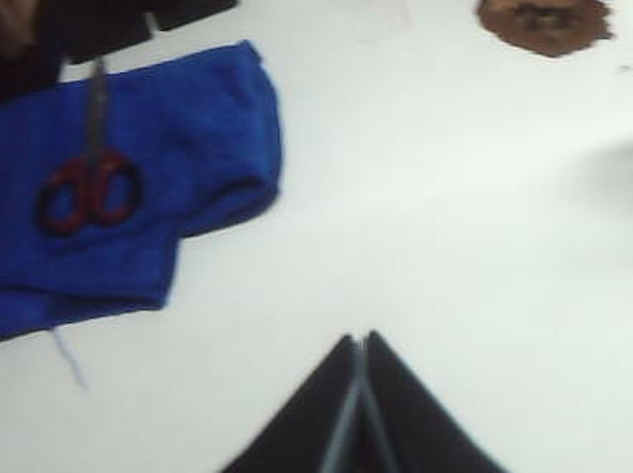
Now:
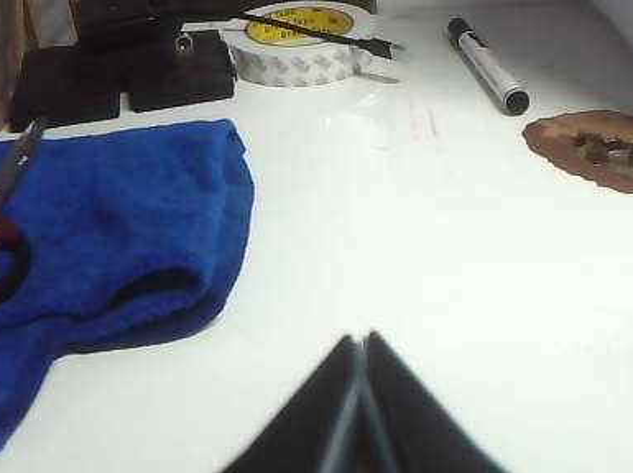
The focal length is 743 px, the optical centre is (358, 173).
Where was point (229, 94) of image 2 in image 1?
[234, 3]
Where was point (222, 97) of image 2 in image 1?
[230, 7]
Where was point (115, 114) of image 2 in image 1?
[149, 35]
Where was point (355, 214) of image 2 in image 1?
[356, 103]
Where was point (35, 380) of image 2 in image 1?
[172, 258]
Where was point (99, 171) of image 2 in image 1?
[164, 101]
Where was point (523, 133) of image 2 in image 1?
[475, 11]
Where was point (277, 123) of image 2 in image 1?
[281, 27]
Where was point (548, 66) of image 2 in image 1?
out of view
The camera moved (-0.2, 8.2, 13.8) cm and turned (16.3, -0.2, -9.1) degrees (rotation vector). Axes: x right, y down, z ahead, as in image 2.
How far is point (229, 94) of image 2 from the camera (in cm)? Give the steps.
In image 1: (234, 3)
Lens distortion: small
With the camera's turn undone = (234, 3) rotated by (-16.3, 0.2, 9.1) degrees = (251, 200)
Disparity in y = 200 - 94 = 106 px
Pixels from centre = 200 - 173 = 27 px
Depth = (focal length · move down - pixels from centre · move ahead) / disparity = (743 · 8.2 - 27 · 13.8) / 106 = (6092.6 - 372.6) / 106 = 5720 / 106 = 54.0 cm
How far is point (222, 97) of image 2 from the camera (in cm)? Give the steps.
In image 1: (230, 7)
Lens distortion: small
With the camera's turn undone = (230, 7) rotated by (-16.3, 0.2, 9.1) degrees = (246, 203)
Disparity in y = 203 - 97 = 106 px
Pixels from centre = 203 - 173 = 30 px
Depth = (focal length · move down - pixels from centre · move ahead) / disparity = (743 · 8.2 - 30 · 13.8) / 106 = (6092.6 - 414) / 106 = 5678.6 / 106 = 53.6 cm
